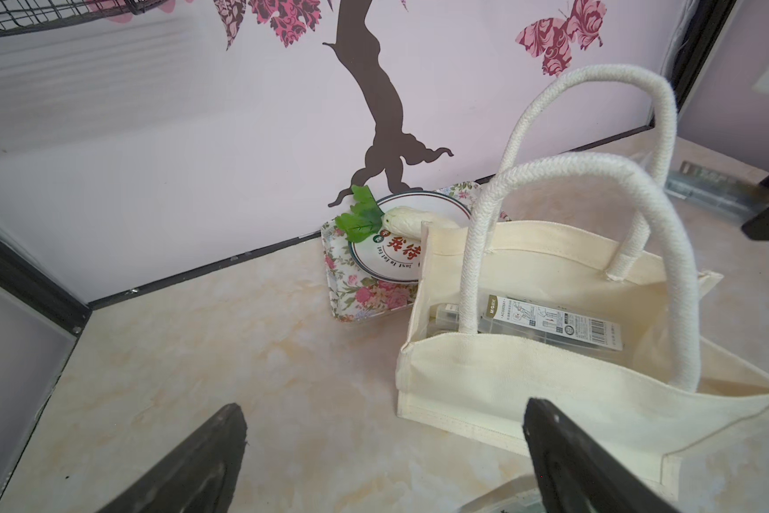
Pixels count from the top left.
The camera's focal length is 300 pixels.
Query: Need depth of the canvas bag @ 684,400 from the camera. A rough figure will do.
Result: 173 mm
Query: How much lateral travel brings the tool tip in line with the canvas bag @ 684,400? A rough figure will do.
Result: right: 178 mm
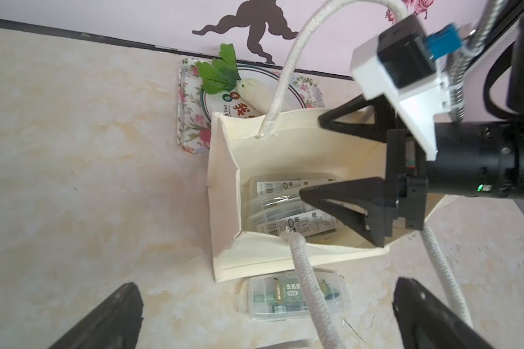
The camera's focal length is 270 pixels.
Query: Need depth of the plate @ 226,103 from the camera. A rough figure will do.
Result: 478 mm
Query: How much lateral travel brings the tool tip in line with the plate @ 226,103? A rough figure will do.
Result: left: 69 mm
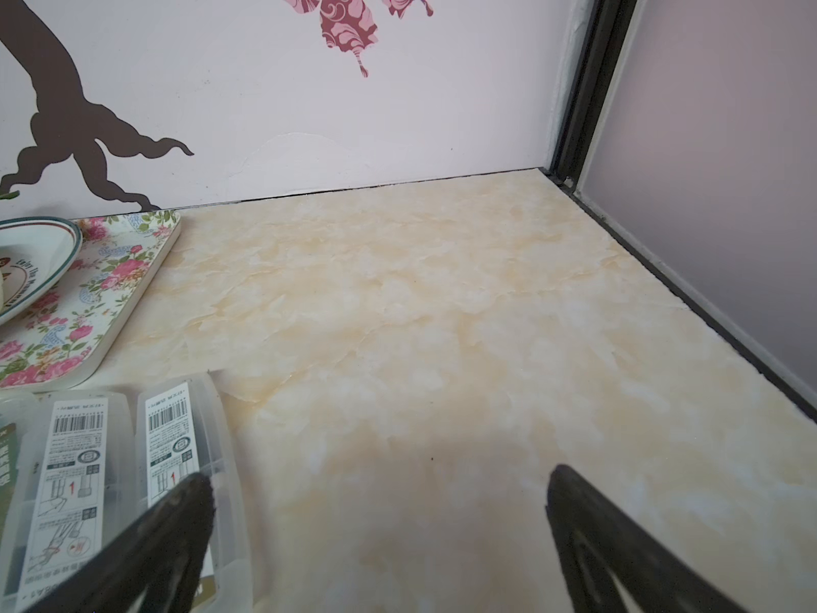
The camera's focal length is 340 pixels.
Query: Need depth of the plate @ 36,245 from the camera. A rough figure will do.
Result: 338 mm
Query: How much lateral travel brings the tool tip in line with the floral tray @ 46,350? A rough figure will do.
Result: left: 254 mm
